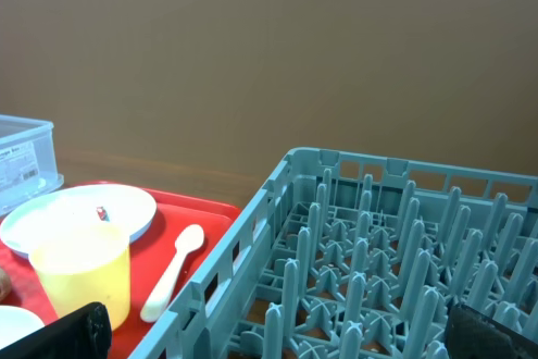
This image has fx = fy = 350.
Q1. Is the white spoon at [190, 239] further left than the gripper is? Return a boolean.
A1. true

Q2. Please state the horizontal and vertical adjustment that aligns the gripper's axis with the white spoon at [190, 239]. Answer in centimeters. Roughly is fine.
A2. left by 11 centimetres, down by 17 centimetres

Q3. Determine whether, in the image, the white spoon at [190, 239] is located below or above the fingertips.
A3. above

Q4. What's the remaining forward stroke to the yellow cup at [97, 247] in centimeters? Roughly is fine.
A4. 19 centimetres

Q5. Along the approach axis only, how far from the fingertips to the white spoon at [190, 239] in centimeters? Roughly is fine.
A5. 30 centimetres

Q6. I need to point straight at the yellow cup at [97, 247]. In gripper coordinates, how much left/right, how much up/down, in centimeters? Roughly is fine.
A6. left by 16 centimetres, down by 10 centimetres

